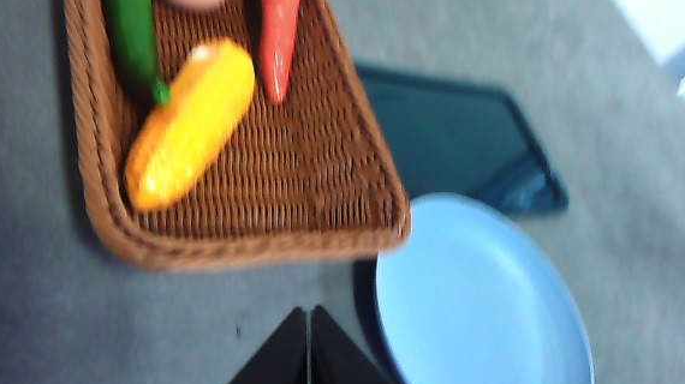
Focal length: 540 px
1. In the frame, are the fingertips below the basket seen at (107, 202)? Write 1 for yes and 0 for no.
1
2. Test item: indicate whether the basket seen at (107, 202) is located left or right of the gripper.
left
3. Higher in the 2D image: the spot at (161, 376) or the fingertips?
the fingertips
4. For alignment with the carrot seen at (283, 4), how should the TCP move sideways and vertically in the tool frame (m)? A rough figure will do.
left by 0.02 m; up by 0.06 m
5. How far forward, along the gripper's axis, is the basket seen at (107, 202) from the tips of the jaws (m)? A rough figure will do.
0.13 m
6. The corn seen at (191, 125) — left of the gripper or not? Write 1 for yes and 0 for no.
1
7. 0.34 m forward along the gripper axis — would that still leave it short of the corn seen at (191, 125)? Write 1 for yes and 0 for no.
0
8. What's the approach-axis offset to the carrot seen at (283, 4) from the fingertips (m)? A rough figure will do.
0.33 m
